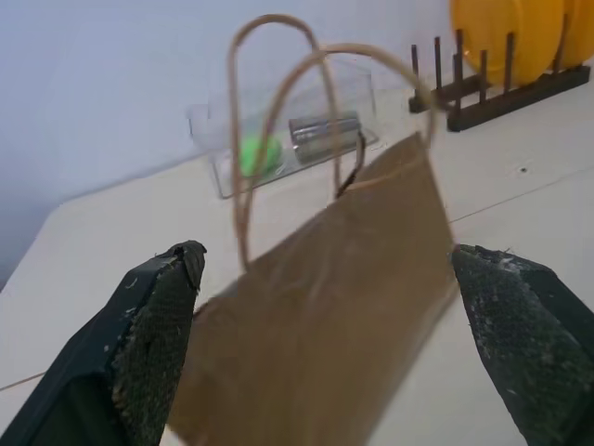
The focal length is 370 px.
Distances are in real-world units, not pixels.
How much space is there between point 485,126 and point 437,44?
0.139m

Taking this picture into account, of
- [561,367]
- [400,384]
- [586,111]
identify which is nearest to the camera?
[561,367]

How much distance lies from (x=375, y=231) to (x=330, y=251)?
3.5cm

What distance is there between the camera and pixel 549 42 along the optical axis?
1.365 feet

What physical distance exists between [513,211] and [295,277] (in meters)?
0.252

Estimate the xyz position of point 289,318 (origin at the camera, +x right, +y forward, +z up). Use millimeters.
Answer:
(-3, 166, -42)

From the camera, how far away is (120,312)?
67 mm

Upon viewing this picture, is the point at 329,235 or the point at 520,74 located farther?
the point at 520,74

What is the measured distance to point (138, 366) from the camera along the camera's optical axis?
0.064 metres

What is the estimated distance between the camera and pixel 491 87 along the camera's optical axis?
51.7cm

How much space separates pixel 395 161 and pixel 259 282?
0.363 ft

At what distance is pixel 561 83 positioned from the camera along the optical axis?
18.74 inches

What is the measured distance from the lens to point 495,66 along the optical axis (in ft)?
1.582

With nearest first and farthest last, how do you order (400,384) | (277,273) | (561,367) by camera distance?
(561,367), (277,273), (400,384)

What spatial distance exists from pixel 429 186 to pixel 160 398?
0.203 meters

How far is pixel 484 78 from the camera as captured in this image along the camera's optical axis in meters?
0.461

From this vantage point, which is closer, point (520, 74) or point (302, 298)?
point (302, 298)

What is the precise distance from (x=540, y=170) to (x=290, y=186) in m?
0.276

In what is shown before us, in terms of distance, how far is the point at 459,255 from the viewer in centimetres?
9.7

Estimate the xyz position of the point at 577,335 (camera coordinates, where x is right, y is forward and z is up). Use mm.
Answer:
(47, 60, -18)

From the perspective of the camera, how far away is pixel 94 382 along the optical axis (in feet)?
0.185

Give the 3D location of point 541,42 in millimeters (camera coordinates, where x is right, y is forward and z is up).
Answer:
(283, 416, 212)

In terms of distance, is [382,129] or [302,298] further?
[382,129]
